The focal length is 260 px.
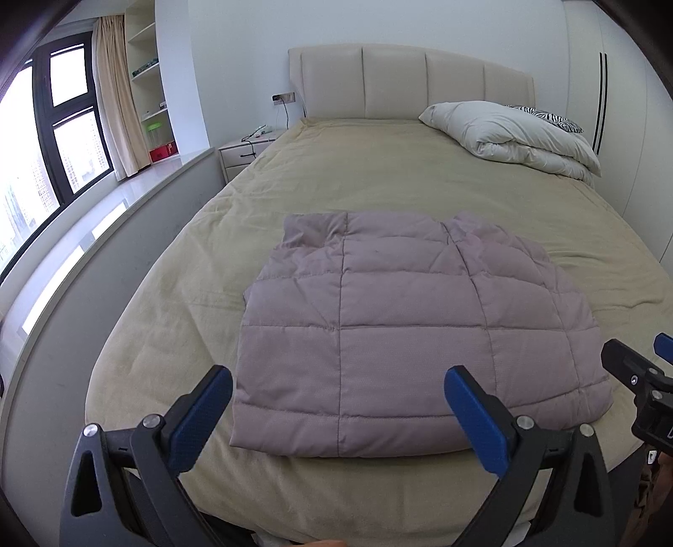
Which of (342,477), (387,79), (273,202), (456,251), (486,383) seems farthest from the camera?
(387,79)

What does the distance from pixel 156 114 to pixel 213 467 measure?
2.392m

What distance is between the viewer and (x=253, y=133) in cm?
164.7

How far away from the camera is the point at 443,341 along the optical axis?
18.2 cm

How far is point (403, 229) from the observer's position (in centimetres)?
30.2

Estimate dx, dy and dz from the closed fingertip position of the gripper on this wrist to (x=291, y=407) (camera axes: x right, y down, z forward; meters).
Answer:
(-0.034, 0.052, 0.045)

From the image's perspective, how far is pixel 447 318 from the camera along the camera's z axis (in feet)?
0.632

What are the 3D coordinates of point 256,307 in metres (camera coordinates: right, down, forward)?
(-0.076, 0.016, 0.235)

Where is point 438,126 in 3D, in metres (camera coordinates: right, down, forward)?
(0.596, -0.957, 1.199)

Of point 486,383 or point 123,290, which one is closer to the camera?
point 486,383

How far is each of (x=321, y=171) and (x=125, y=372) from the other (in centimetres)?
70.1

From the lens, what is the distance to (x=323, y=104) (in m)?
1.458

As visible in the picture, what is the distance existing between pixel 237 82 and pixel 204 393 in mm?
2267

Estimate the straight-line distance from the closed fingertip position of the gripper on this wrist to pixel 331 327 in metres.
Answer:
0.078

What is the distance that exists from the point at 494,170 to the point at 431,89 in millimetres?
1031

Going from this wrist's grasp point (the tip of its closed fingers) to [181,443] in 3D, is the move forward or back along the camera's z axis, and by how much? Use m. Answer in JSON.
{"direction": "back", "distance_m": 0.073}

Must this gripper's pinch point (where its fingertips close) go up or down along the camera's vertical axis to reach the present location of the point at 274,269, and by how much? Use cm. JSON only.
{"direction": "up", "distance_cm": 5.8}

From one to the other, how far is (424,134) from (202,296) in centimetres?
138.2

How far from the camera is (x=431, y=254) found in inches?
9.84

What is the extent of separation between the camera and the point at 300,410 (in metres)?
0.174

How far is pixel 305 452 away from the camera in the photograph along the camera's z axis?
166 millimetres

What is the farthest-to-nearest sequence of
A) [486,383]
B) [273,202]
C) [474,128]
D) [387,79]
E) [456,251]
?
[387,79] → [474,128] → [273,202] → [456,251] → [486,383]

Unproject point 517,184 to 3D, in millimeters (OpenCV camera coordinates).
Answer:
(626, -370, 678)

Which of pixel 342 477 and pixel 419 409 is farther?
pixel 342 477

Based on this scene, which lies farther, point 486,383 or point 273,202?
point 273,202

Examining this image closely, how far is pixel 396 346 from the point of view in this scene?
0.616 ft

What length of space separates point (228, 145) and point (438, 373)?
78.52 inches
